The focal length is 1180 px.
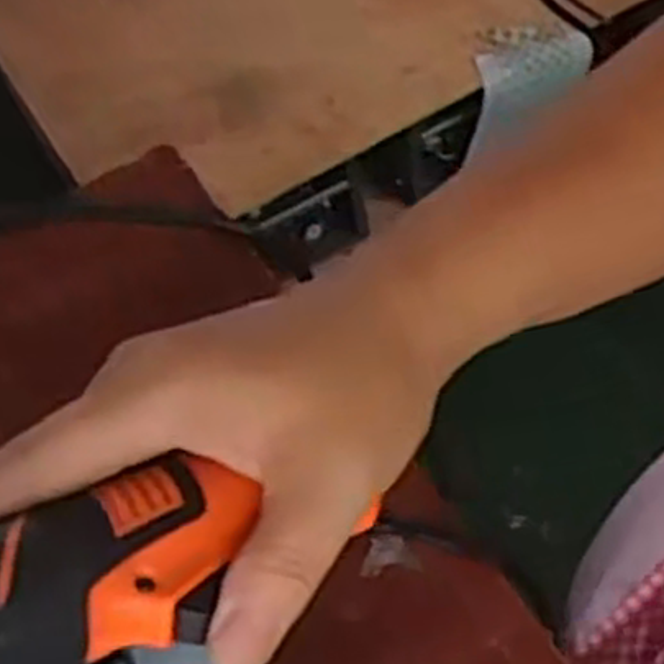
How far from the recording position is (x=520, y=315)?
1.228 ft

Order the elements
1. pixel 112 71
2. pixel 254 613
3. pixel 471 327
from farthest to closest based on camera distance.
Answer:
pixel 112 71, pixel 471 327, pixel 254 613

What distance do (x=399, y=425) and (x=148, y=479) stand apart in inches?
2.70

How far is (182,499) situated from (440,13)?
1109mm

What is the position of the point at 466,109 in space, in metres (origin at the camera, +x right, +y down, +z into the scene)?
(0.155, -0.255, 1.346)

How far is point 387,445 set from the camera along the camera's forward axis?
0.327m

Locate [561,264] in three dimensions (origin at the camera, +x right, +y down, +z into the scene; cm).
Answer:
(7.4, -2.2, 37.5)

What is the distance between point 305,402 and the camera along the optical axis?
0.318 m

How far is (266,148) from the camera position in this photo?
1.324 meters

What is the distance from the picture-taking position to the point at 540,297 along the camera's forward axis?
37.7 centimetres

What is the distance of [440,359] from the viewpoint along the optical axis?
1.147 feet

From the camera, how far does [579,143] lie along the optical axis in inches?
14.16

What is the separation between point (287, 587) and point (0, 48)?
1.146m

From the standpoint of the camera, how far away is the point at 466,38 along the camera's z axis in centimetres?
132.1

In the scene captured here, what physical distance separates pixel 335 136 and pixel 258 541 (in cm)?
104.9

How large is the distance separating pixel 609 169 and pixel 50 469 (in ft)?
0.611

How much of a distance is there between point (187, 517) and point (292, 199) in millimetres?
1003

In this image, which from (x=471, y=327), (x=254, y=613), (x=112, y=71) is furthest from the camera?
(x=112, y=71)

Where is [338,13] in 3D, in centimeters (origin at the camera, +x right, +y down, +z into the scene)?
(1.0, -35.9, 135.7)

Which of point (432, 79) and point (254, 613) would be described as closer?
point (254, 613)

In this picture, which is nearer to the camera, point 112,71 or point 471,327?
point 471,327

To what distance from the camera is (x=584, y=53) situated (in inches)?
52.05
